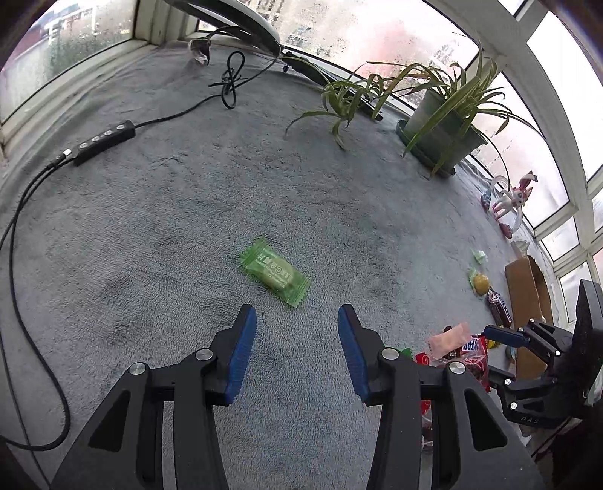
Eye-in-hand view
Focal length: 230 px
sensor-to-spot at pixel (359, 370) distance ... 7.4 cm
depth to the spot at pixel (237, 413) ... 10.4 cm
the spot at pixel (382, 181) depth ... 25.8 cm
